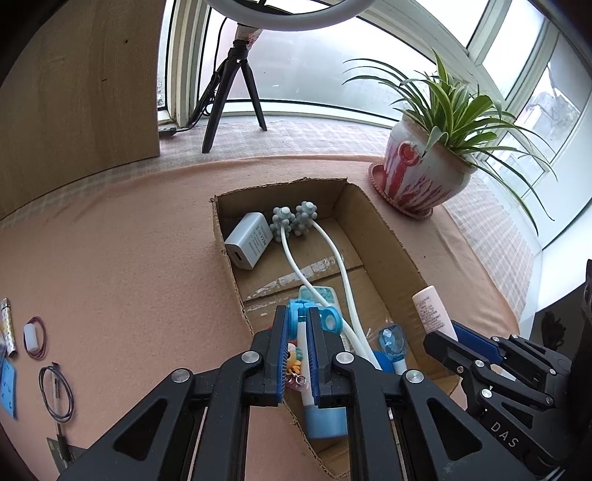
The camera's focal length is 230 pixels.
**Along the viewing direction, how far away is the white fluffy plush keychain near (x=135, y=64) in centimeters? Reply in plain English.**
I can't answer that: there isn't a white fluffy plush keychain in the photo.

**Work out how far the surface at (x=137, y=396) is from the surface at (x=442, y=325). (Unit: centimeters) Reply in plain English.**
The real-world distance between the surface at (x=137, y=396) and the surface at (x=442, y=325) is approximately 26.0 cm.

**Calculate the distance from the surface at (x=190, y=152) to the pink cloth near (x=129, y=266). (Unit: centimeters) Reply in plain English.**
As the crow flies, the surface at (x=190, y=152) to the pink cloth near (x=129, y=266) is 21.9 cm.

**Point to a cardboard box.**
(x=384, y=236)

